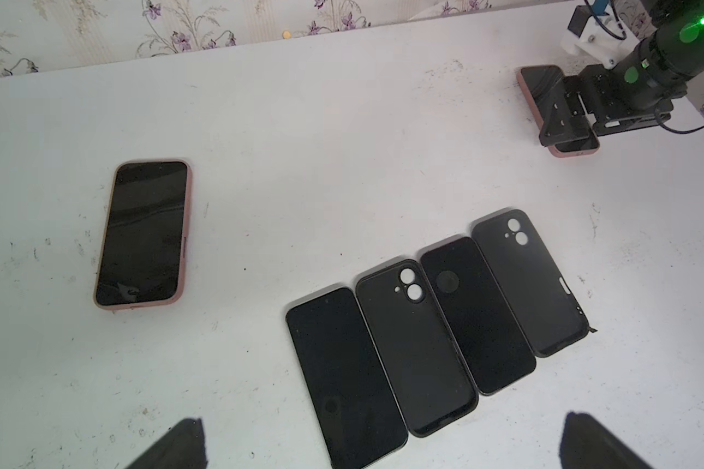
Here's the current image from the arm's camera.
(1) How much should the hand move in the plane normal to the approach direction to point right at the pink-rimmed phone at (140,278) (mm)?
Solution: 234 mm left and 110 mm down.
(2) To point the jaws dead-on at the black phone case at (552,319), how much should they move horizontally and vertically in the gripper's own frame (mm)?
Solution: 178 mm right and 173 mm down.
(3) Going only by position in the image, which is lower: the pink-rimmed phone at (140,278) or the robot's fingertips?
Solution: The robot's fingertips.
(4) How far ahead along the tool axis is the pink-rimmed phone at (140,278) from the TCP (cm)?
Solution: 22.9 cm.
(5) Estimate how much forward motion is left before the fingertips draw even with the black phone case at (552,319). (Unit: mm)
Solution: 249 mm.
